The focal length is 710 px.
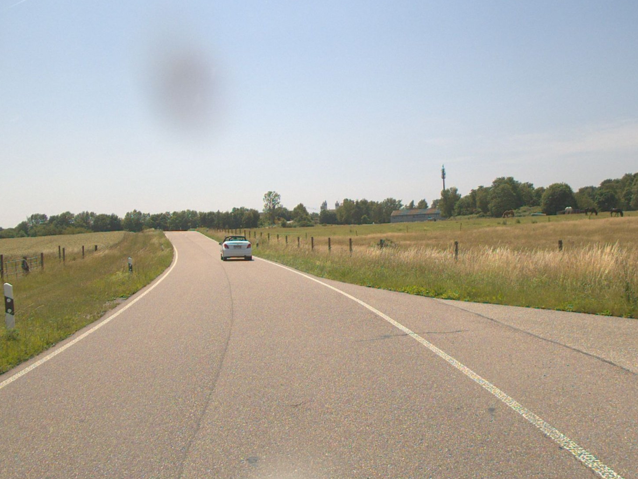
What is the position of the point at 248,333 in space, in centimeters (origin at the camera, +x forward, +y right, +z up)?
(1115, -110, -141)

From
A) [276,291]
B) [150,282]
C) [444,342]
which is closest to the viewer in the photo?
[444,342]

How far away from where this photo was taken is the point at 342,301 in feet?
53.3

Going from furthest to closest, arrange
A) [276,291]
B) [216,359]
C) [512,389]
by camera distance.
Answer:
1. [276,291]
2. [216,359]
3. [512,389]

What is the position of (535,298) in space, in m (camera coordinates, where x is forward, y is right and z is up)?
(14.73, 4.49, -1.16)

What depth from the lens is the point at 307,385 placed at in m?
7.16

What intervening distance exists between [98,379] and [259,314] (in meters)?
5.61

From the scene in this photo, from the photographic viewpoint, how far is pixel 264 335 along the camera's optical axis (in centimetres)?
1078

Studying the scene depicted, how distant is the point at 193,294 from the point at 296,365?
37.8ft

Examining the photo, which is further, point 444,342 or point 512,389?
point 444,342

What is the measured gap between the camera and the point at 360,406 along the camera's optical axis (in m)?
6.30

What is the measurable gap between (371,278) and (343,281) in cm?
157

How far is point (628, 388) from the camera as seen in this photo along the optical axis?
7001 millimetres

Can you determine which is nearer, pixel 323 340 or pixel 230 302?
pixel 323 340

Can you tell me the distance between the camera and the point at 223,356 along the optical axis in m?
9.12

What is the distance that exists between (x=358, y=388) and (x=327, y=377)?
1.99 feet

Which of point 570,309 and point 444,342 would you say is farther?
point 570,309

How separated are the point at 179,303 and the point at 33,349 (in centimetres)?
694

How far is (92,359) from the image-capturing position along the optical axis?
32.3 ft

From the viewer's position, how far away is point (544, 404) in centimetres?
633

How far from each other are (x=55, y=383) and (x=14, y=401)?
31.7 inches

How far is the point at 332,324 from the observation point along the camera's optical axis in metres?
12.1

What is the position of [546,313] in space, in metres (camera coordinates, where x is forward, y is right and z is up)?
(13.20, 4.22, -1.31)
